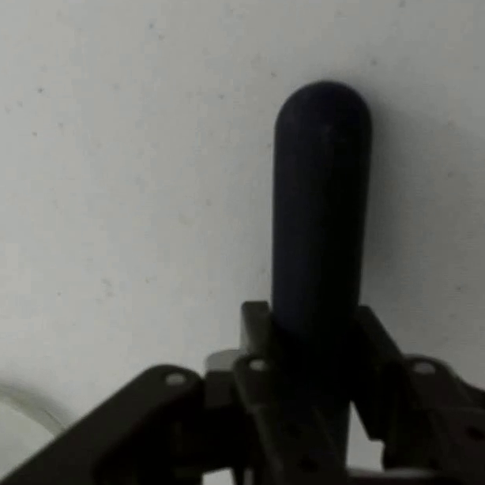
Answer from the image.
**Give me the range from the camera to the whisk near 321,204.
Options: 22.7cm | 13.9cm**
13.9cm

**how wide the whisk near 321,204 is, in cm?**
2.3cm

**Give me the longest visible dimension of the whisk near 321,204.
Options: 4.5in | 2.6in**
2.6in

